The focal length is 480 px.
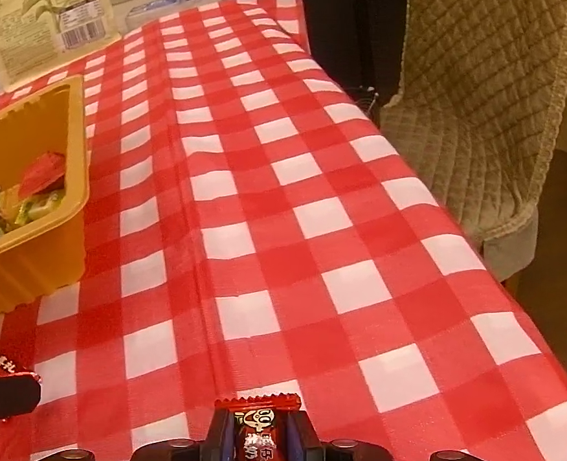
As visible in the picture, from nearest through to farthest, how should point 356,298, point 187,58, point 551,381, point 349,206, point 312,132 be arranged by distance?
point 551,381
point 356,298
point 349,206
point 312,132
point 187,58

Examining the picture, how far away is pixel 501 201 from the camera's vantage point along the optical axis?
2.468ft

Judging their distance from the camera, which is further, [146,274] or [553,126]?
[553,126]

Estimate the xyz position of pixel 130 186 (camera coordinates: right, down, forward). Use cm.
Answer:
(-11.1, -3.5, 34.4)

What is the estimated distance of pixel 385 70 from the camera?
6.935 ft

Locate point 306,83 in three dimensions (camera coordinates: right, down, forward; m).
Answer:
(0.021, -0.130, 0.414)

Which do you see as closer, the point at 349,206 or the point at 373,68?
the point at 349,206

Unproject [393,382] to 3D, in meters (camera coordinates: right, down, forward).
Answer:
(0.048, 0.064, 0.197)

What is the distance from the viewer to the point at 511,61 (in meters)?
0.669

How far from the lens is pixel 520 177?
2.414 ft

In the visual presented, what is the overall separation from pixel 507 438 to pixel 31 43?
72.6 centimetres

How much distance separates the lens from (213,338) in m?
0.225

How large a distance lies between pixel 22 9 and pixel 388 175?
600 mm

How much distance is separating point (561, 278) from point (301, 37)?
939 mm

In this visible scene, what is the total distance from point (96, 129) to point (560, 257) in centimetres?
120.5

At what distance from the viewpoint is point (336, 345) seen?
0.709 feet

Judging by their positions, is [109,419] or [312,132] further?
[312,132]

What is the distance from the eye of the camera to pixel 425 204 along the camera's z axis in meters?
0.276

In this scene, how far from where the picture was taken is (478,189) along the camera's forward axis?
780 millimetres

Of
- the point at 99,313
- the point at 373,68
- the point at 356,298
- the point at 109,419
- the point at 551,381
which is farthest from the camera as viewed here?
the point at 373,68

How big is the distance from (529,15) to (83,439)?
2.396 feet

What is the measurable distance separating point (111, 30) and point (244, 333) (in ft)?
1.900

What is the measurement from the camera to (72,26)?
0.611 m
